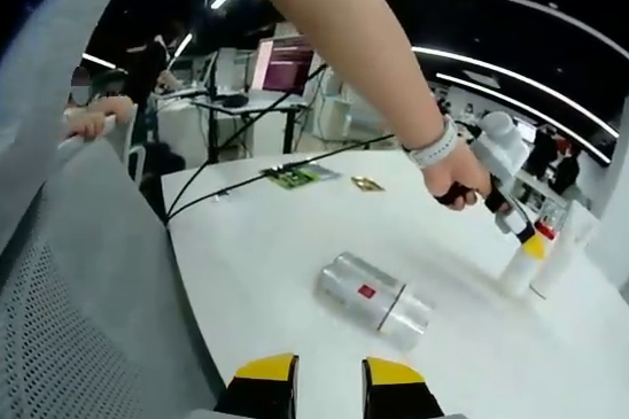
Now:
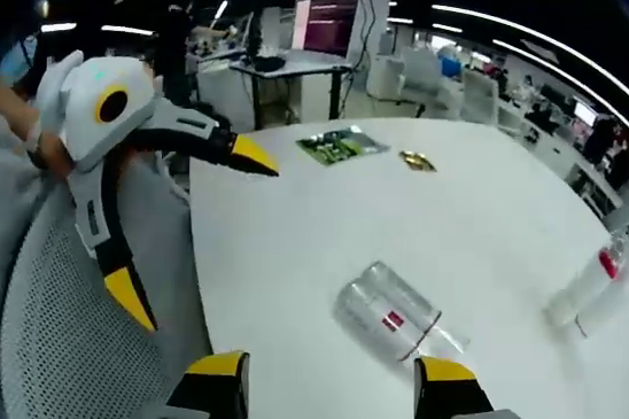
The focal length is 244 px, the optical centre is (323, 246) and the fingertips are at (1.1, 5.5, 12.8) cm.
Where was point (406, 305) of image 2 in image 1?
[375, 281]
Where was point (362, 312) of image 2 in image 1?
[337, 290]
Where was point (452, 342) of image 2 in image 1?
[421, 306]
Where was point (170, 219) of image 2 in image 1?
[150, 236]
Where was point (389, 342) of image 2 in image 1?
[364, 312]
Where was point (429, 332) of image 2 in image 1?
[399, 299]
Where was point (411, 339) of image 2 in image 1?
[384, 306]
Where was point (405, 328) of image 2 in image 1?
[378, 297]
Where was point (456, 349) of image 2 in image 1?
[424, 311]
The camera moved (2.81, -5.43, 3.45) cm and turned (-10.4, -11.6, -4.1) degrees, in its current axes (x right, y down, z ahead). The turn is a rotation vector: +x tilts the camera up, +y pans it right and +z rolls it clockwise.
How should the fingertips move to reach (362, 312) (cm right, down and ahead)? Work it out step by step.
In image 1: (337, 290)
Lens distortion: small
With the camera's turn undone = (337, 290) rotated by (10.4, 11.6, 4.1) degrees = (386, 248)
Disparity in y = 248 − 312 = -64 px
Pixels from centre = 248 − 246 = 2 px
Depth = (focal length × move down − pixels from centre × move ahead) ÷ disparity = (244 × (-5.43) − 2 × 3.45) ÷ (-64) = (-1324.92 − 6.9) ÷ (-64) = -1331.82 ÷ (-64) = 20.8 cm
Right of the camera ≈ 3.4 cm
Down from the camera ≈ 5.9 cm
From the fingertips = (right, down, depth) − fingertips = (3.4, 5.9, 20.8) − (1.1, 5.5, 12.8) = (2.3, 0.4, 8.0) cm
If I closed now, would that point be between the fingertips? no
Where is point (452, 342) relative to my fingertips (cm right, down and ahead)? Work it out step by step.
In image 1: (421, 306)
Lens distortion: too large to triangulate
Depth ≈ 18.1 cm
Right of the camera ≈ 11.4 cm
Down from the camera ≈ 8.5 cm
From the fingertips = (right, down, depth) − fingertips = (11.4, 8.5, 18.1) − (1.1, 5.5, 12.8) = (10.3, 3.0, 5.3) cm
If I closed now, would that point be between the fingertips? no
